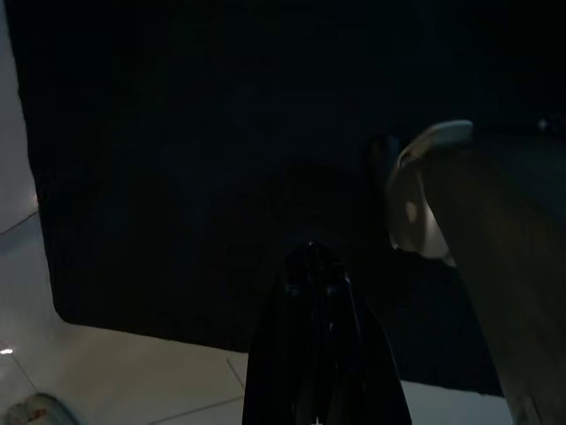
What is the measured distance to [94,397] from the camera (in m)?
0.807

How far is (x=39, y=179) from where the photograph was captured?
2.286 ft

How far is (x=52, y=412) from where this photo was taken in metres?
0.796

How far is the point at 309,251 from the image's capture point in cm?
9.9
